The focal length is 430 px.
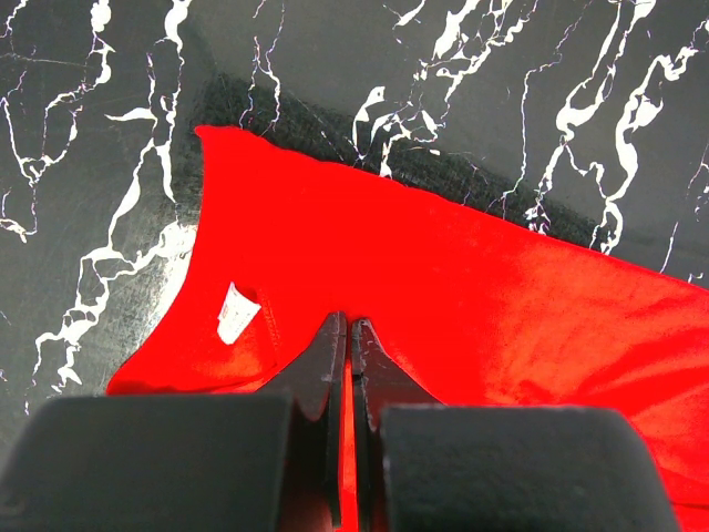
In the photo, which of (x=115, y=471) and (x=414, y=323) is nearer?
(x=115, y=471)

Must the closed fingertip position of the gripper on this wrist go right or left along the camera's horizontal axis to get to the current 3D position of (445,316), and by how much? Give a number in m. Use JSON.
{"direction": "right", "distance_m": 0.055}

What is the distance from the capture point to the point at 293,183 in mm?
226

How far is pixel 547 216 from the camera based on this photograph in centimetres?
26.2

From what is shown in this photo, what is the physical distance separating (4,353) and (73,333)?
0.036m

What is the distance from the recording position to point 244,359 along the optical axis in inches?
9.49

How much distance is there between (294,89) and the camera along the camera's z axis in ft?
0.736

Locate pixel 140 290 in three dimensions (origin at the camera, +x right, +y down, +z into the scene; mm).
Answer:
(-117, 11, 233)

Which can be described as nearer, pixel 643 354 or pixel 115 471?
pixel 115 471

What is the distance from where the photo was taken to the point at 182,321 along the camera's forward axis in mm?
236

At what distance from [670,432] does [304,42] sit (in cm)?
35.5

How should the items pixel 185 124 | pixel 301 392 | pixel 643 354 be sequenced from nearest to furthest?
pixel 301 392 → pixel 185 124 → pixel 643 354

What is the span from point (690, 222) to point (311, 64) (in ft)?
0.851

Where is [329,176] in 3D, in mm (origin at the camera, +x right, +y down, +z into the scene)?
(-14, -49, 227)

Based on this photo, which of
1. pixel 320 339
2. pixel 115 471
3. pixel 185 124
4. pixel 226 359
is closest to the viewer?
pixel 115 471

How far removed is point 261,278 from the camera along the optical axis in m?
0.233

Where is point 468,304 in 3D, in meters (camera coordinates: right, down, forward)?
(0.067, 0.020, 0.259)

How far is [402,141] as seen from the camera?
0.239 m

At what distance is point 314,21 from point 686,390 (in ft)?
1.088

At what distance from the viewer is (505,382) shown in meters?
0.275

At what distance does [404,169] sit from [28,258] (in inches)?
8.05

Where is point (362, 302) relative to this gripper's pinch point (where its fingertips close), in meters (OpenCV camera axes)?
(0.006, -0.001, 0.097)

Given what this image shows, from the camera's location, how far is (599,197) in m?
0.265

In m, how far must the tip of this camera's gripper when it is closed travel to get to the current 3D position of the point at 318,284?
0.092

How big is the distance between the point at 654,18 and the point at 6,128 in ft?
1.157

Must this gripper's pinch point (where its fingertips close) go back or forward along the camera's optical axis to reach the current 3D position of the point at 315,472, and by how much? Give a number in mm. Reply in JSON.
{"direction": "back", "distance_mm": 95}

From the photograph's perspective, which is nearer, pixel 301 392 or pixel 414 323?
pixel 301 392
